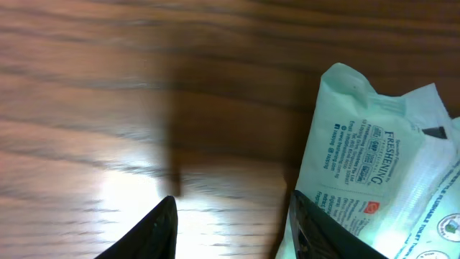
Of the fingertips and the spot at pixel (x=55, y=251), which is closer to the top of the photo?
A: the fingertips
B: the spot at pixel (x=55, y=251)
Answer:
A
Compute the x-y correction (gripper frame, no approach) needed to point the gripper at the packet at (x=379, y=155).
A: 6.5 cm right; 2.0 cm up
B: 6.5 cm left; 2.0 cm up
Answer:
A
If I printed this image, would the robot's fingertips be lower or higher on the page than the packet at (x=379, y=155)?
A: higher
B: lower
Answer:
B
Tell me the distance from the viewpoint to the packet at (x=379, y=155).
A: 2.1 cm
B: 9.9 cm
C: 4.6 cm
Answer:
B
